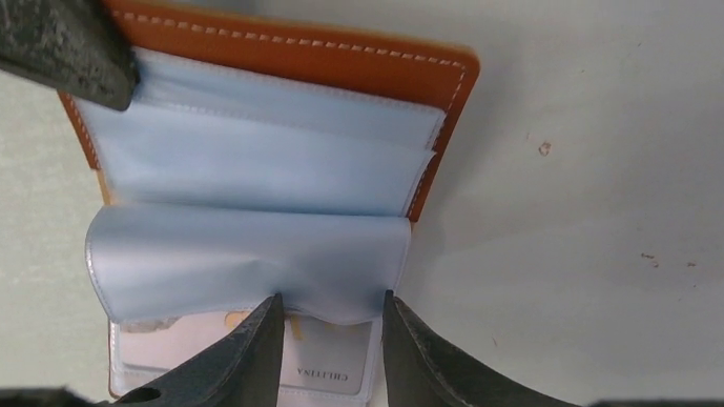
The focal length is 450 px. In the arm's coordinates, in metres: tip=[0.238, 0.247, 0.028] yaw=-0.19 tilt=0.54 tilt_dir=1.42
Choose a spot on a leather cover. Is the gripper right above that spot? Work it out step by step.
Leather cover: pixel (396, 67)
Going straight down, the gripper lands at: (332, 303)
Gap right in the picture: about 0.016 m
Gap up in the picture: about 0.071 m
Picture right, in the arm's axes = (cos(yaw), sin(yaw)) = (cos(-0.19), sin(-0.19)) = (0.982, -0.189)
Picture up, in the arm's axes = (-sin(yaw), cos(yaw)) = (0.189, 0.982)
Move = gap right * picture right + gap up * picture up = 0.016 * (0.982, -0.189) + 0.071 * (0.189, 0.982) = (0.029, 0.067) m
New position = tip + move = (0.238, 0.247) + (0.029, 0.067) = (0.267, 0.314) m
Distance to move = sqrt(0.029^2 + 0.067^2) = 0.073 m
Lined up (within 0.02 m)? 0.073 >= 0.02, so no
